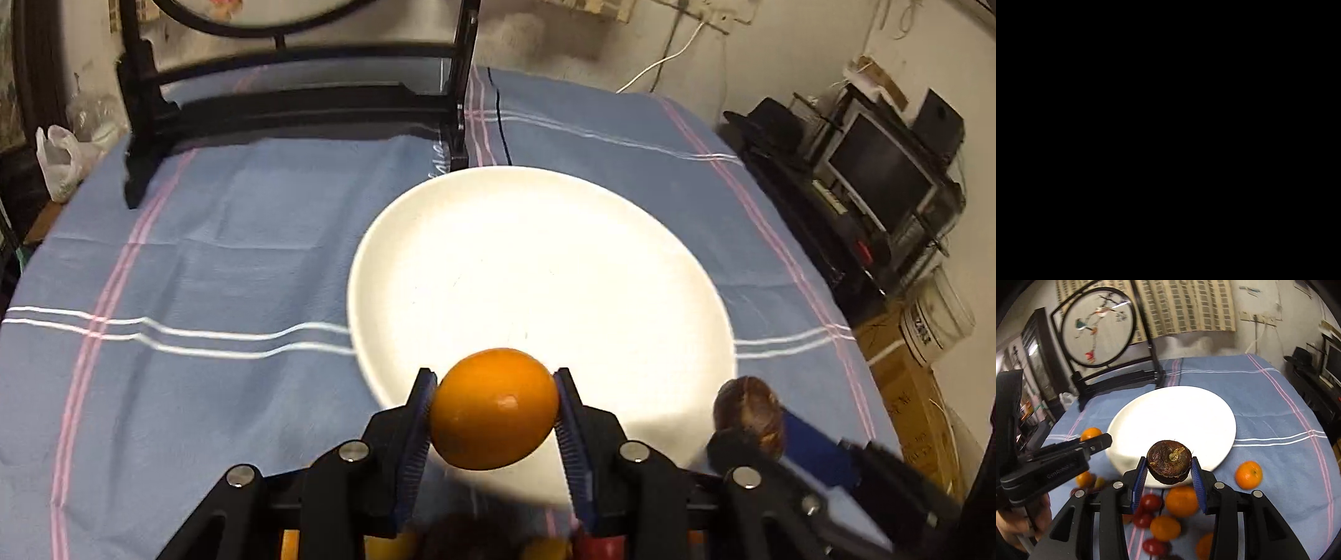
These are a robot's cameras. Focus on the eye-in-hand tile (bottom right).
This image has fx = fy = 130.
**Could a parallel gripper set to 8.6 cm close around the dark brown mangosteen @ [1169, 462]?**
Yes.

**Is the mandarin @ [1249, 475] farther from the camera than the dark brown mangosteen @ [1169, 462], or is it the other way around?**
Of the mandarin @ [1249, 475] and the dark brown mangosteen @ [1169, 462], the one farther from the camera is the mandarin.

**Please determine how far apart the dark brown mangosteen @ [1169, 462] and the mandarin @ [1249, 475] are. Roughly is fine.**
A string stretched from the dark brown mangosteen @ [1169, 462] to the mandarin @ [1249, 475] would measure 0.12 m.

